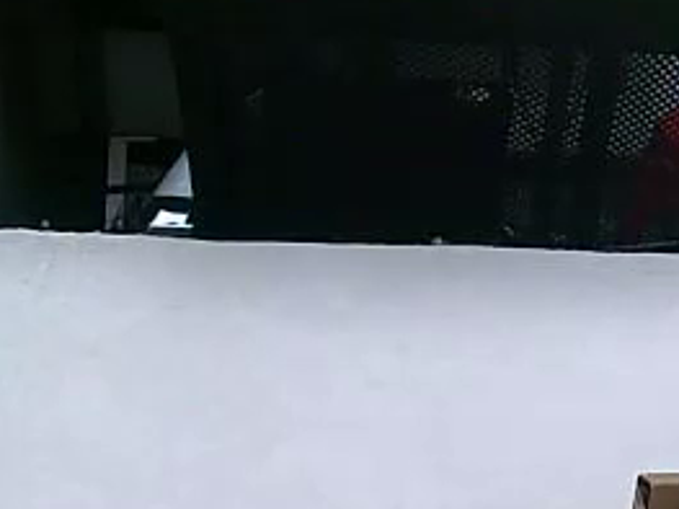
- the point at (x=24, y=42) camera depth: 210.1 centimeters
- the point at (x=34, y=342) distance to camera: 49.5 centimeters
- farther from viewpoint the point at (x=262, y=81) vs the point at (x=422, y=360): The point at (x=262, y=81)
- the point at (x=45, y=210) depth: 216.2 centimeters
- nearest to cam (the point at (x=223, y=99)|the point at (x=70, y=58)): The point at (x=223, y=99)
